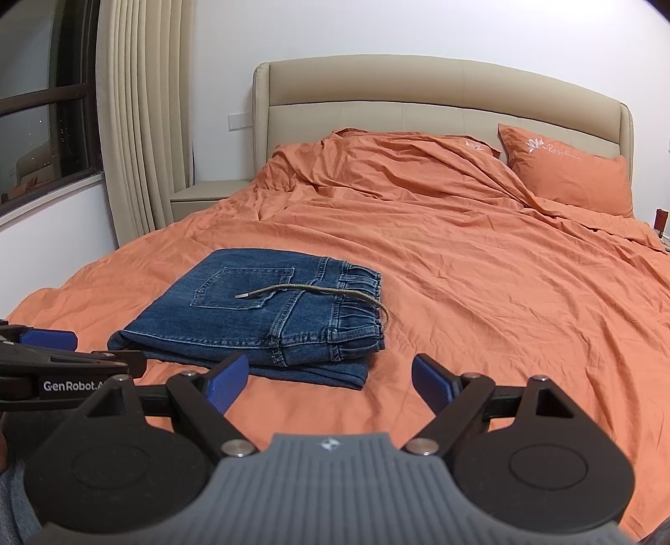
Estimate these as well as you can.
Calculate the distance from the point at (390, 412) to the point at (127, 317). Measure in millimeters.

411

For this photo, is the point at (478, 261) or the point at (440, 458) closer to the camera?

point at (440, 458)

depth from camera for the point at (295, 144)
Measure in millimeters.

1219

Camera distance of the point at (127, 317)? Measure in millimeters.

414

